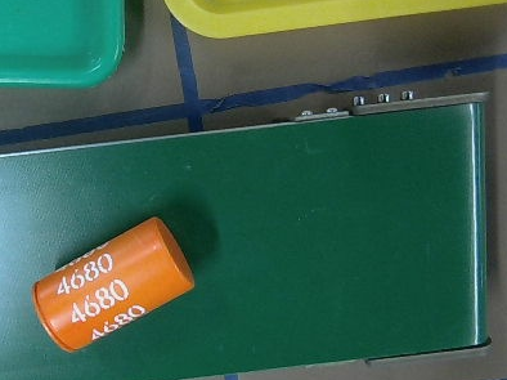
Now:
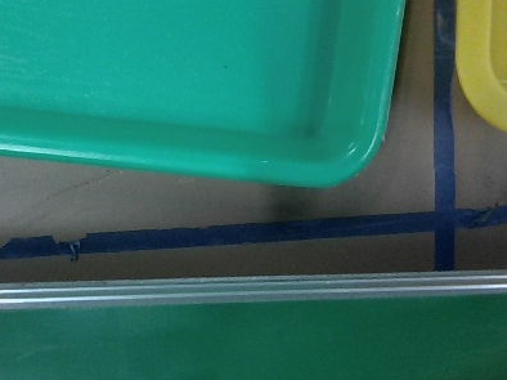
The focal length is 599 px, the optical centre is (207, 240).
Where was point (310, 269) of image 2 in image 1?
hidden
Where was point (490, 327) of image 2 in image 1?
[180, 164]
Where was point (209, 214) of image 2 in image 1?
[22, 118]
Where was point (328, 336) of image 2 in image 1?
[73, 178]
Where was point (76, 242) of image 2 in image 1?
out of view
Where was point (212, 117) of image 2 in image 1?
[14, 48]
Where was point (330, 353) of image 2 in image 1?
[76, 190]
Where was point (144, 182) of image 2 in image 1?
out of view
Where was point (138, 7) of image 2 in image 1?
out of view
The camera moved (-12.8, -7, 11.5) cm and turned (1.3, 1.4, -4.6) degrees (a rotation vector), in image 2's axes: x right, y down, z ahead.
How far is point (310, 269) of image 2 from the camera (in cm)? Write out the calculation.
In image 1: hidden, so can't triangulate
Depth ~ 29.3 cm
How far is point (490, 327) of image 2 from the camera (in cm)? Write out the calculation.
In image 1: (180, 164)
Lens distortion: small
Corrected for the turn = (180, 164) rotated by (-1.3, -1.4, 4.6) degrees = (171, 175)
Disparity in x = 171 - 490 = -319 px
Pixels from centre = 171 - 207 = -36 px
Depth = (focal length * move right - pixels from centre * move ahead) / disparity = (599 * (-12.8) - (-36) * 11.5) / (-319) = (-7667.2 - (-414)) / (-319) = -7253.2 / (-319) = 22.7 cm
